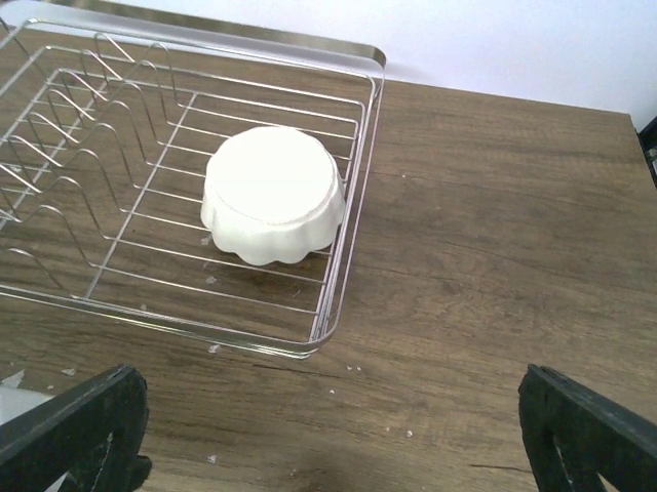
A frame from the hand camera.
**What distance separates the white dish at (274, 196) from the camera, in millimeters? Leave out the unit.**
341

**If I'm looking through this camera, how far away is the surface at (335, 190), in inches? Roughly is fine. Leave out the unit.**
14

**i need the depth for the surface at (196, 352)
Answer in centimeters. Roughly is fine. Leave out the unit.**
34

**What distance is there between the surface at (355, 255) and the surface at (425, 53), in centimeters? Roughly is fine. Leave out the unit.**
29

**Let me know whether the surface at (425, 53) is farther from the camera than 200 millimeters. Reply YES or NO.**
YES

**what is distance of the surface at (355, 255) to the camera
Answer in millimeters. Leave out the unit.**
401

